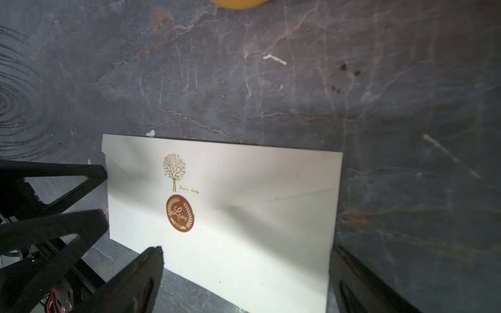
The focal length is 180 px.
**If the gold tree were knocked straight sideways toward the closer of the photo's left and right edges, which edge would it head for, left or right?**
left

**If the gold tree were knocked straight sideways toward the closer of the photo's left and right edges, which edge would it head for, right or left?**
left

